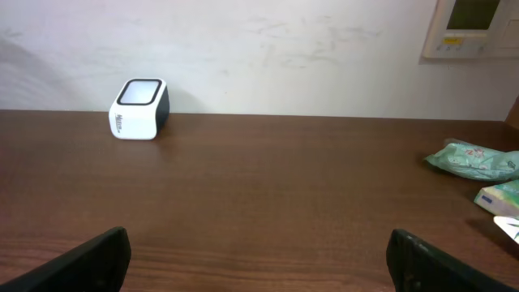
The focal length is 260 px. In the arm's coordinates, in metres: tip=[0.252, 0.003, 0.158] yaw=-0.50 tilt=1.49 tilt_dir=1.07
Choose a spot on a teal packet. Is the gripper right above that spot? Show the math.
Teal packet: at (476, 162)
Where the gripper would land: below the picture
Error right in the picture: about 0.325 m
Error up in the picture: about 0.265 m
Picture right, in the arm's axes = (cos(yaw), sin(yaw)) = (cos(-0.50), sin(-0.50)) = (0.878, -0.479)
Picture up, in the arm's axes = (-sin(yaw), cos(yaw)) = (0.479, 0.878)
Move = error right * picture right + error up * picture up = 0.325 * (0.878, -0.479) + 0.265 * (0.479, 0.878) = (0.412, 0.077) m
Goal = tip + move = (0.252, 0.003) + (0.412, 0.077) = (0.664, 0.080) m
Distance to move = sqrt(0.412^2 + 0.077^2) = 0.419 m
Lined up (within 0.02 m)? 0.419 >= 0.02, so no
